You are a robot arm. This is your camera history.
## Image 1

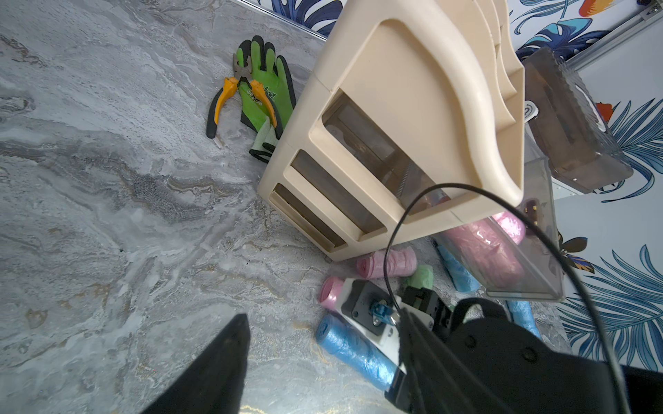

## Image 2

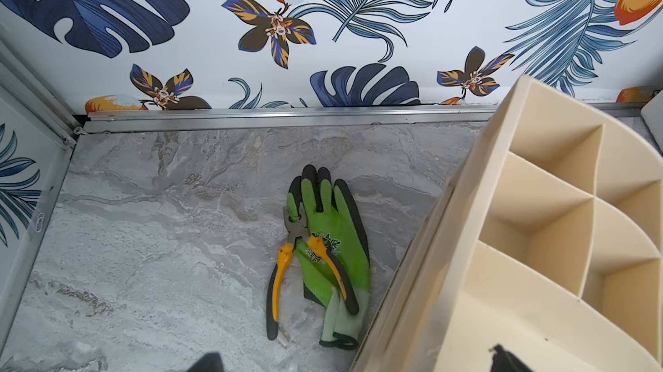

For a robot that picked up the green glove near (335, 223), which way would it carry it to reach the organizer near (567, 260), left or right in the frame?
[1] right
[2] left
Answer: 1
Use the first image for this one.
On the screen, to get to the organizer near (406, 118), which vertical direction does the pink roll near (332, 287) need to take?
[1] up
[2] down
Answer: 1
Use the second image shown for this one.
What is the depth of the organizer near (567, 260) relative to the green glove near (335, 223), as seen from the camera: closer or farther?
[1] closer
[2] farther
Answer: 1
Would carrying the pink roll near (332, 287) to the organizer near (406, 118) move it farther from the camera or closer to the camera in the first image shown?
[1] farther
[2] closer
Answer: 2
